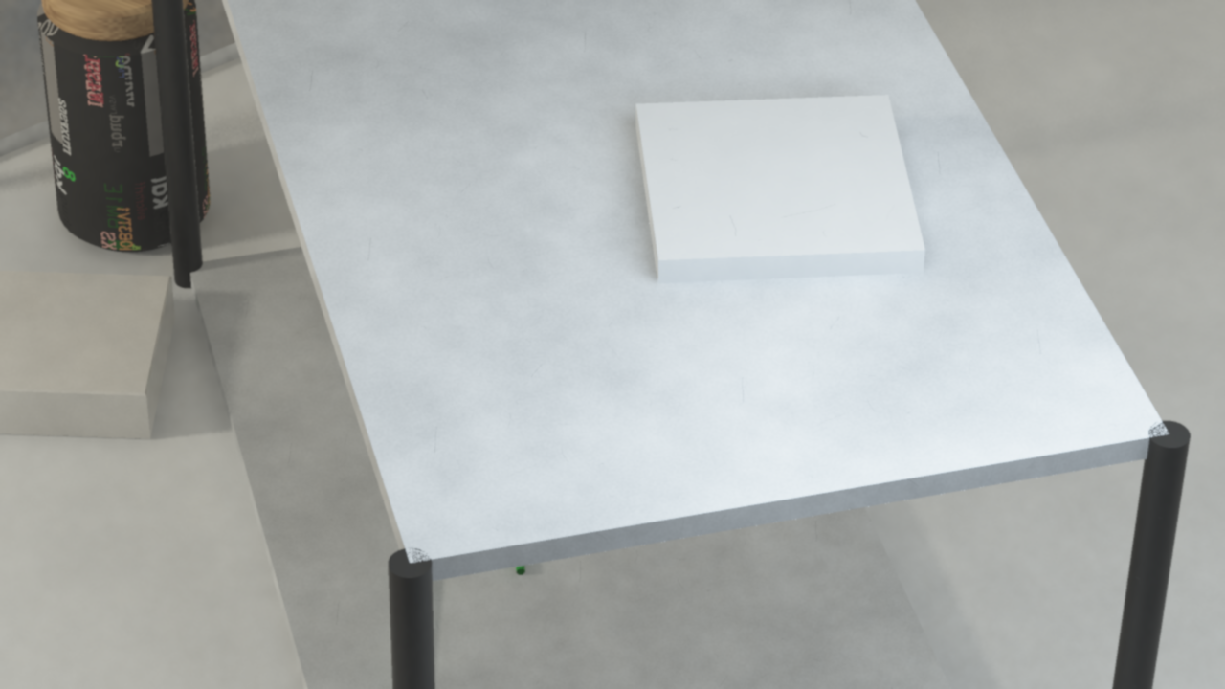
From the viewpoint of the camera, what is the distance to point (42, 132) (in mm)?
1666

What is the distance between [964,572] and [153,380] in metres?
0.347

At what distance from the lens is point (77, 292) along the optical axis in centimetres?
154.1

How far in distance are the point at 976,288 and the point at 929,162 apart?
0.227ft

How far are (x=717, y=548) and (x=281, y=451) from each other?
187 mm

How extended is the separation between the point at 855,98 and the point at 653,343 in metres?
0.140

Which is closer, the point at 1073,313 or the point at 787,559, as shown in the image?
the point at 1073,313

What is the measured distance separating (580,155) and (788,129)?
2.78 inches

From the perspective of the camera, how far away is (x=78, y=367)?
1.502 m

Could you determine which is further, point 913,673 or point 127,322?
point 127,322

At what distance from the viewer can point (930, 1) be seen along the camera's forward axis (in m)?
1.765

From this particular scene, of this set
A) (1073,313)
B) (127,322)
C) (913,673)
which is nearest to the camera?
(1073,313)

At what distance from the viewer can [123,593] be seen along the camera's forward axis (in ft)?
4.702

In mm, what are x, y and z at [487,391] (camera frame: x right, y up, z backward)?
(-39, -15, -1123)

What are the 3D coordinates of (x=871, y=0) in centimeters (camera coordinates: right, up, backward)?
(9.3, 12.4, -129.4)

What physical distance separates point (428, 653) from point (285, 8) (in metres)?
0.302

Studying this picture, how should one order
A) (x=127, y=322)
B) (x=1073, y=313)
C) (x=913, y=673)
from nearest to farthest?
(x=1073, y=313)
(x=913, y=673)
(x=127, y=322)

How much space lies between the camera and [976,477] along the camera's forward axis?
1.102m

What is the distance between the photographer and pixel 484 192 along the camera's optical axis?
47.36 inches

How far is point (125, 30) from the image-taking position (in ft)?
5.003

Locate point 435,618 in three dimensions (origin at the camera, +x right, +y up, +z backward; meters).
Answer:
(-0.069, -0.107, -1.412)

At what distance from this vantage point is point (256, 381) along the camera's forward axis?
4.993ft
